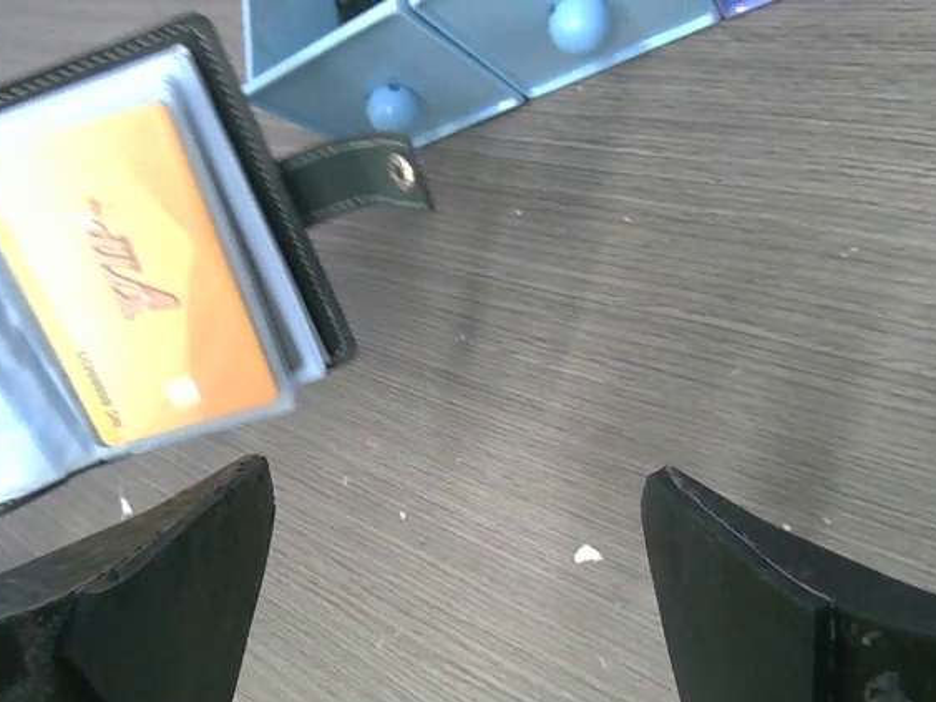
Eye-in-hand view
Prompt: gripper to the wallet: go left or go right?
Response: Left.

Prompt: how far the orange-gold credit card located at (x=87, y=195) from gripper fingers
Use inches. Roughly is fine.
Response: 5 inches.

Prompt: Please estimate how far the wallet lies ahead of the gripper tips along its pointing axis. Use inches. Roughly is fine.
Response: 2 inches.

